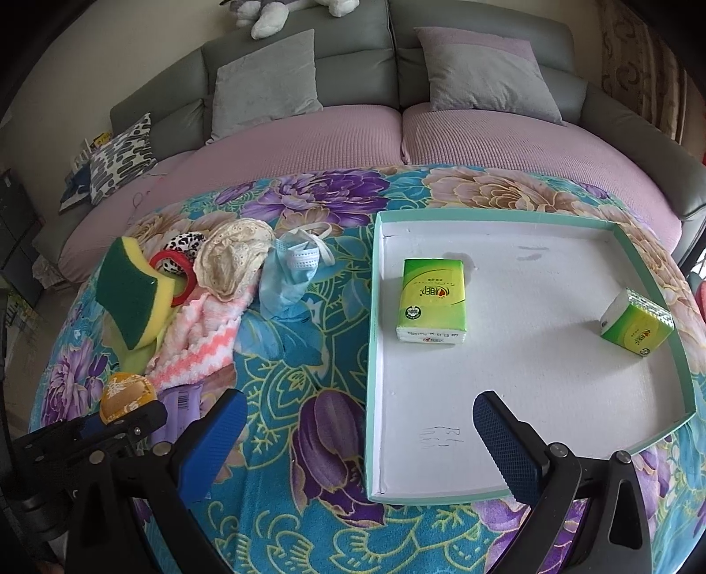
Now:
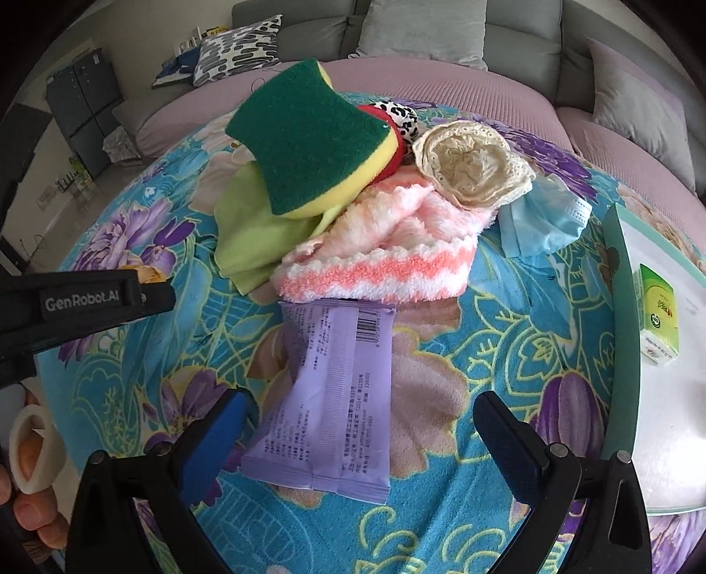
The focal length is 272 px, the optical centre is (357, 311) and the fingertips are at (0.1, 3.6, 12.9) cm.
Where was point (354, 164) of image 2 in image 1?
[148, 312]
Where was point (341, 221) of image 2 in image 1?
[164, 340]
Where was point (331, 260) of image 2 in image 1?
[157, 369]
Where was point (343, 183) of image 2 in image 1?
[149, 323]
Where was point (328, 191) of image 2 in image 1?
[145, 330]
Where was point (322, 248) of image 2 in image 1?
[159, 360]
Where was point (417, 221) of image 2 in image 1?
[196, 326]
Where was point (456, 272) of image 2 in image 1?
[214, 353]
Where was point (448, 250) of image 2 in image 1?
[205, 342]
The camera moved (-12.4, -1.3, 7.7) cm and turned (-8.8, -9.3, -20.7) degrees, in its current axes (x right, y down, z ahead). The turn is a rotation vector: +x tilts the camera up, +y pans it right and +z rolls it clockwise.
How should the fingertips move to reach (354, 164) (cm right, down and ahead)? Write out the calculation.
Match in image 1: (148, 312)
Lens distortion: too large to triangulate
Depth by eye ≈ 11.5 cm
Right of the camera ≈ -0.2 cm
Down from the camera ≈ -6.9 cm
Offset = (right, down, depth) - fingertips = (-0.2, -6.9, 11.5) - (0.1, 3.6, 12.9) = (-0.3, -10.5, -1.4) cm
Between the fingers? no
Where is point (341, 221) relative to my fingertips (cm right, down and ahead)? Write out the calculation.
Match in image 1: (164, 340)
Lens distortion: too large to triangulate
Depth by eye ≈ 14.5 cm
Right of the camera ≈ -0.9 cm
Down from the camera ≈ -5.0 cm
Offset = (right, down, depth) - fingertips = (-0.9, -5.0, 14.5) - (0.1, 3.6, 12.9) = (-1.0, -8.6, 1.6) cm
Between the fingers? no
